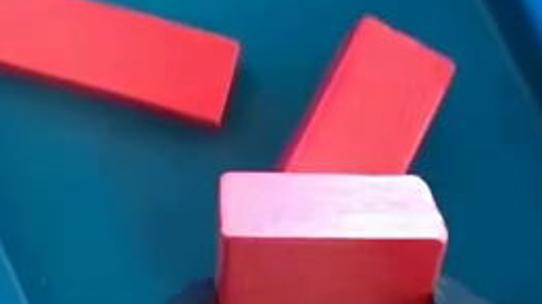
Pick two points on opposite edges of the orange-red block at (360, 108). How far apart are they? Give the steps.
True span ≈ 2.9 cm
Opposite edges: (321, 89), (419, 139)
Span in the image = √((419 − 321)² + (139 − 89)²) = 110 px
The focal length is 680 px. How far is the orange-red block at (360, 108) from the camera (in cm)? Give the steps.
Distance from the camera = focal length × true span ÷ span in the image = 680 × 2.9 ÷ 110 = 17.9 cm
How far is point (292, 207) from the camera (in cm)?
9.0
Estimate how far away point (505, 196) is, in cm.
21.2
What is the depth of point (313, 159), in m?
0.177
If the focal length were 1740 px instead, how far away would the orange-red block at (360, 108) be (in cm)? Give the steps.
Distance from the camera = focal length × true span ÷ span in the image = 1740 × 2.9 ÷ 110 = 45.9 cm
